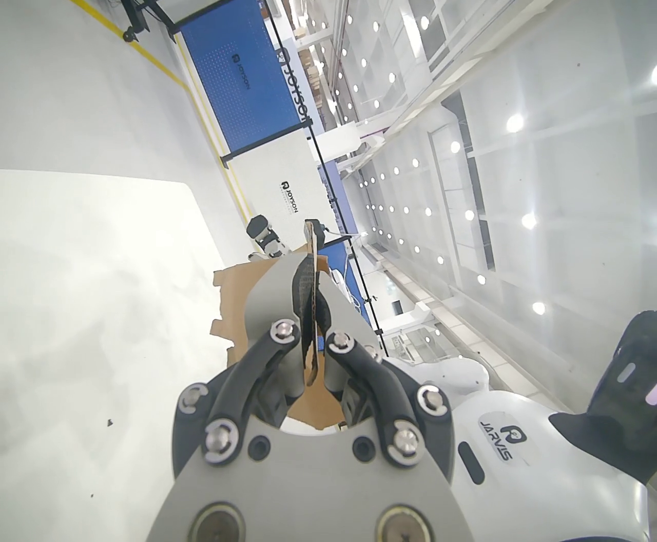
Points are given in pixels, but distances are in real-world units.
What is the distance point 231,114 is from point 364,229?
19.092 feet

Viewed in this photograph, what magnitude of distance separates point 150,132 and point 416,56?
4831 millimetres

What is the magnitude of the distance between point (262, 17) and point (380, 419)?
385.4 cm

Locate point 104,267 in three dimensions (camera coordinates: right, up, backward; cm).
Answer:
(-32.0, 1.3, -36.2)

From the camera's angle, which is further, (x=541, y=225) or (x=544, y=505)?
(x=541, y=225)

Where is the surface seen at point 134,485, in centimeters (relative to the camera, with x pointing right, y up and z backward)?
(-23.4, -27.4, -29.5)

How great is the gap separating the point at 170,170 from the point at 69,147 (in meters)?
0.806

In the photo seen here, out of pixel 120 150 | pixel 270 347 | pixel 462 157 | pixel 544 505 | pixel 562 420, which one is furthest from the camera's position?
pixel 462 157

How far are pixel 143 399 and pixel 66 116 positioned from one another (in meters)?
1.463

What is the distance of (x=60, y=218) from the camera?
0.312m

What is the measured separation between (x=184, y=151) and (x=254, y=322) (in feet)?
8.334

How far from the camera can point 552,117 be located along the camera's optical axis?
2.949 meters

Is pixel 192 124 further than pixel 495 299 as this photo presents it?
No

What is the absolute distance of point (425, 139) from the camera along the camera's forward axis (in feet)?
17.728

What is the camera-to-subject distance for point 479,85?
149.26 inches

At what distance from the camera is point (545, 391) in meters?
4.134

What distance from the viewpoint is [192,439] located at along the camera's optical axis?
0.063 meters

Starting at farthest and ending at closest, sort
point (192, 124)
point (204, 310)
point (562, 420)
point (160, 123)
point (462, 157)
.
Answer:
point (462, 157)
point (192, 124)
point (160, 123)
point (204, 310)
point (562, 420)

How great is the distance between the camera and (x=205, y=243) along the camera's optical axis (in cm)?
69.7

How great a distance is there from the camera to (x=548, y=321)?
389.7cm

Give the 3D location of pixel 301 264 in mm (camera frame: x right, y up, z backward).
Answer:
(-6, 5, -120)

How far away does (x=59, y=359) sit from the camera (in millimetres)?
264

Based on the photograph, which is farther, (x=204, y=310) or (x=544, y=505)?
(x=204, y=310)
